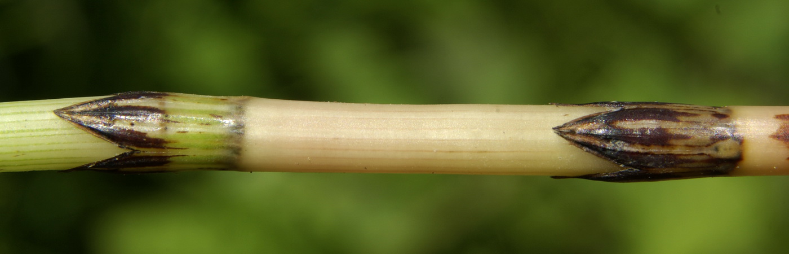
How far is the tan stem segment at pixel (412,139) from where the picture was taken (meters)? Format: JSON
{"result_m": 0.028}
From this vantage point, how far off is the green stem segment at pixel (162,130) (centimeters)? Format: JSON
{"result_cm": 2.7}
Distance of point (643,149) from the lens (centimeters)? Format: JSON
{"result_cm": 2.7}
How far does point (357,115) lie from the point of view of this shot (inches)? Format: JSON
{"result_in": 1.1}
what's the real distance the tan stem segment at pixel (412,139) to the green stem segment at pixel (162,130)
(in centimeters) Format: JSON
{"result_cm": 0.9}
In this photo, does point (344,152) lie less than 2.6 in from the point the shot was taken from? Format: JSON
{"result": true}
